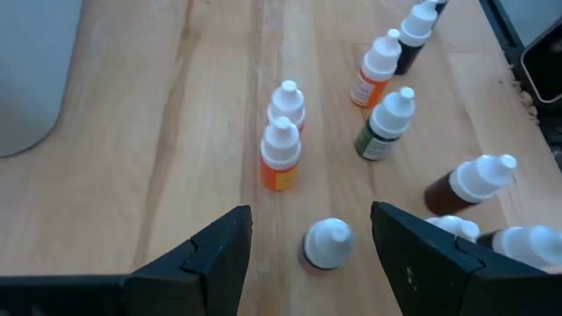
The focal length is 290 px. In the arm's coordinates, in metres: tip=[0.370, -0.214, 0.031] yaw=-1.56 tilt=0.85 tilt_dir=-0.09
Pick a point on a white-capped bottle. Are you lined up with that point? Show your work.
White-capped bottle: at (327, 243)
Where the gripper would land, going straight down: (294, 235)
Error right in the image ~ 0.005 m
Error up in the image ~ -0.013 m
Image right, in the arm's axes = (cos(yaw), sin(yaw)) = (cos(-1.56), sin(-1.56)) = (0.011, -1.000)
Image up, in the arm's axes = (-sin(yaw), cos(yaw)) = (1.000, 0.011)
Move = error right * image right + error up * image up = 0.005 * (0.011, -1.000) + (-0.013) * (1.000, 0.011) = (-0.013, -0.005) m
Target = tip + move = (0.370, -0.214) + (-0.013, -0.005) = (0.357, -0.219) m
Distance to move = sqrt((-0.013)**2 + (-0.005)**2) = 0.014 m
Lined up (within 0.02 m)? 0.014 < 0.02, so yes
